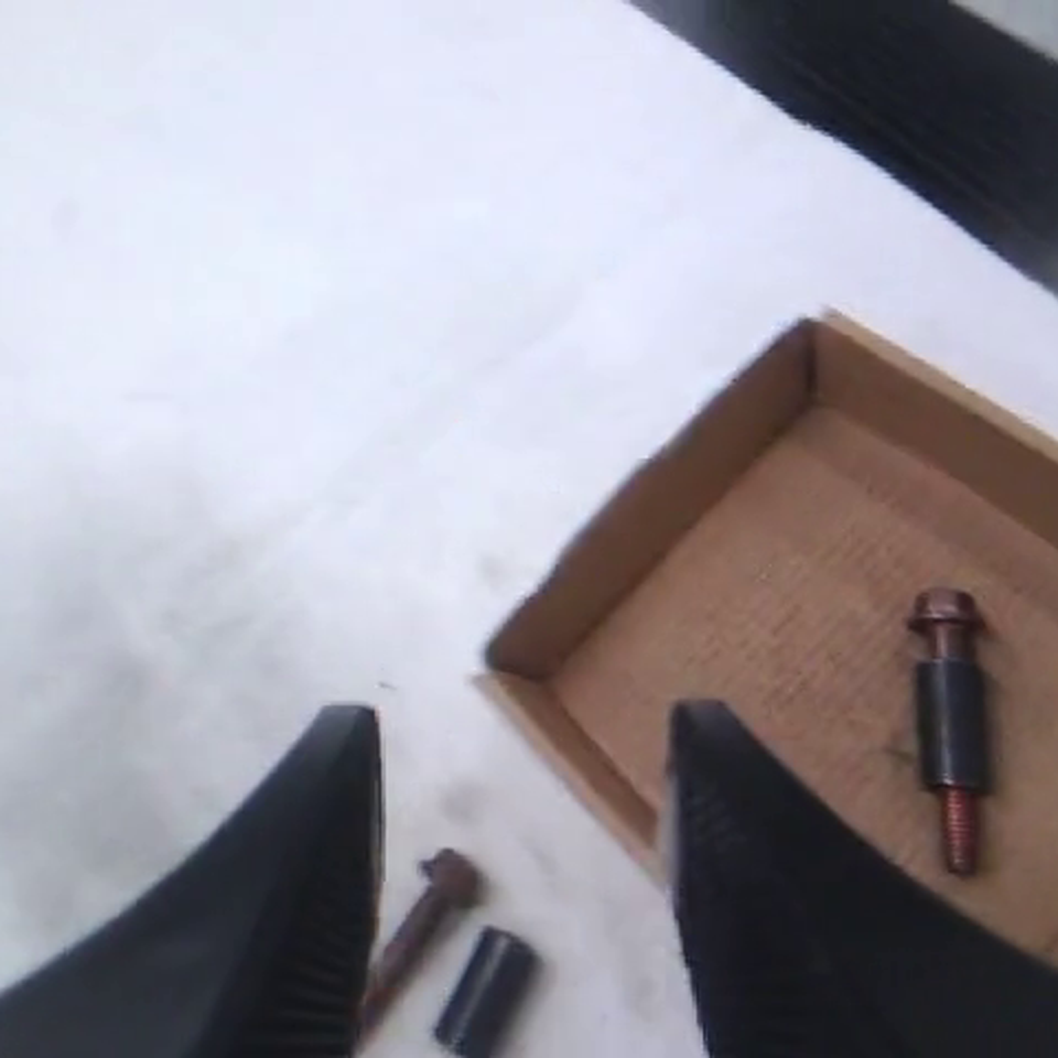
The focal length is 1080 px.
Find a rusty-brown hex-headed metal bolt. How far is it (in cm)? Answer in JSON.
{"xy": [953, 732], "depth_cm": 28.1}
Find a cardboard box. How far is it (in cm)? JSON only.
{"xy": [757, 563], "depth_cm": 32.9}
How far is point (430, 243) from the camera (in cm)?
41.7
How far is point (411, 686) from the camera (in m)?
0.350
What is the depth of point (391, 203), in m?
0.430
